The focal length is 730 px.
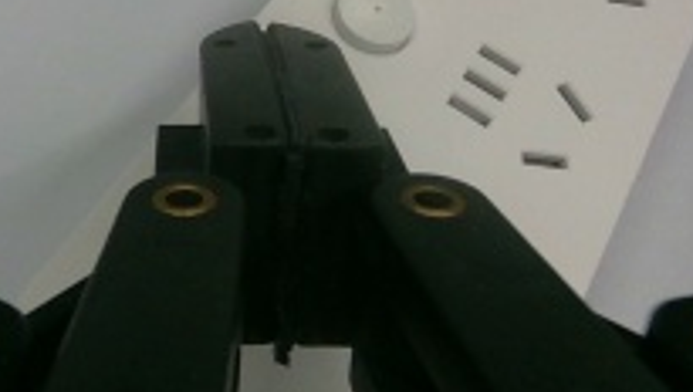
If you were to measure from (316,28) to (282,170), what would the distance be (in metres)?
0.053

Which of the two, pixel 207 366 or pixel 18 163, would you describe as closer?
pixel 207 366

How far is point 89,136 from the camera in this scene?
14.1 cm

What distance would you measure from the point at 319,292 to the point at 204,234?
0.069 ft

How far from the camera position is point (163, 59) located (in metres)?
0.153

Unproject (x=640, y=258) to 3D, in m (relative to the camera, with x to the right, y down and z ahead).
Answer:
(0.058, 0.012, 0.164)

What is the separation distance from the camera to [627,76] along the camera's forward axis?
0.464 feet

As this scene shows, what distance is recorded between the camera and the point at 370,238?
0.080 meters

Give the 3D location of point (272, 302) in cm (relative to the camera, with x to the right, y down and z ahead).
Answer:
(-0.9, 1.2, 8.7)

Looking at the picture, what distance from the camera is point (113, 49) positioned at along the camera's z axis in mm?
150

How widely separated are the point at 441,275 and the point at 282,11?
73 mm

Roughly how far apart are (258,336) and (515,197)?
55mm

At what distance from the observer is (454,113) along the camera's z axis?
0.128 meters

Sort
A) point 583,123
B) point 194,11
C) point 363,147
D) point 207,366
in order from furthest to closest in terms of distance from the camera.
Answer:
point 194,11, point 583,123, point 363,147, point 207,366

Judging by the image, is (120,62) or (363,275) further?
(120,62)

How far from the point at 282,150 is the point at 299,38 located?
30mm

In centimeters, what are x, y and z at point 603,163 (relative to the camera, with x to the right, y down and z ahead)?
(4.2, -0.6, 13.2)

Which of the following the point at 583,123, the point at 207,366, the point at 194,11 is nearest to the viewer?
the point at 207,366

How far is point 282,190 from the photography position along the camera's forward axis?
8.3 centimetres

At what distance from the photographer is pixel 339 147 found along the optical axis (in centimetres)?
8.2

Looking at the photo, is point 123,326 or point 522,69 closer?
point 123,326

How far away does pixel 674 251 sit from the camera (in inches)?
6.55

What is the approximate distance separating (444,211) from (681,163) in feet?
0.380
